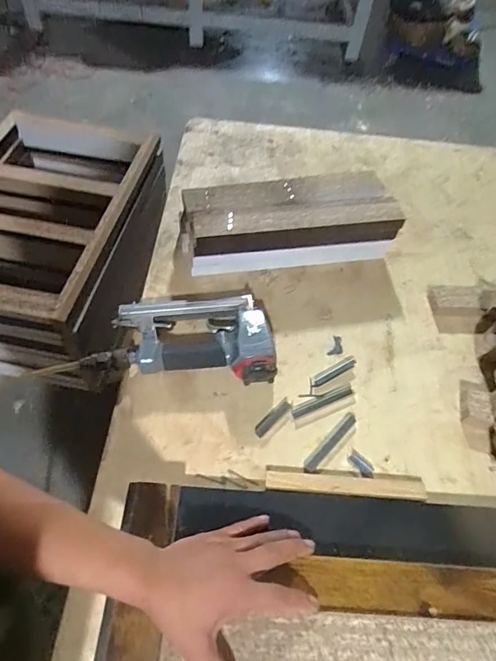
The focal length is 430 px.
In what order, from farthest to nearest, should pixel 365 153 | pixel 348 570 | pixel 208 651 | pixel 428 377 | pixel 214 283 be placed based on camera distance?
pixel 365 153 → pixel 214 283 → pixel 428 377 → pixel 348 570 → pixel 208 651

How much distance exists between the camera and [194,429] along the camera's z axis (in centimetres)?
51.2

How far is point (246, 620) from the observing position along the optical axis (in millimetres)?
384

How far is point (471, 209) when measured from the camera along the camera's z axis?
79.7 centimetres

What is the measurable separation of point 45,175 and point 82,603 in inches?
32.29

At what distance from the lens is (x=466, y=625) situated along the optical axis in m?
0.39

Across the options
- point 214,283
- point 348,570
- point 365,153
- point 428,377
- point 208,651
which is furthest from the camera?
point 365,153

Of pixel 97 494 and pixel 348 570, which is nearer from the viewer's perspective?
pixel 348 570

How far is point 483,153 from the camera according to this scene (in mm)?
921

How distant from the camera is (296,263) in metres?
0.67

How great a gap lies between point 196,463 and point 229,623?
161 millimetres

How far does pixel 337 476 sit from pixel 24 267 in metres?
0.77

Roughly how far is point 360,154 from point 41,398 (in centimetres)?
116.9

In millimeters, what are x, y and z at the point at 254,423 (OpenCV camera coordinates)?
(8, 113, 520)

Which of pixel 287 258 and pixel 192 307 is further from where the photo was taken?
pixel 287 258

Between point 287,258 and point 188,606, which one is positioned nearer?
point 188,606

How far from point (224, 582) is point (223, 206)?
1.560 feet

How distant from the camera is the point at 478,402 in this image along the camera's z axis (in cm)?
53.6

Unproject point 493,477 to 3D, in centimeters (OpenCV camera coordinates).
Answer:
(29.4, 17.6, 51.1)

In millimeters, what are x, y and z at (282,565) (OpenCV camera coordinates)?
(33, 226, 410)

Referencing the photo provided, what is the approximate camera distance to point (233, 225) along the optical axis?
597 mm

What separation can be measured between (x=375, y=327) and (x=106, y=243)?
0.55m

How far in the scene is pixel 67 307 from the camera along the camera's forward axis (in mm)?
750
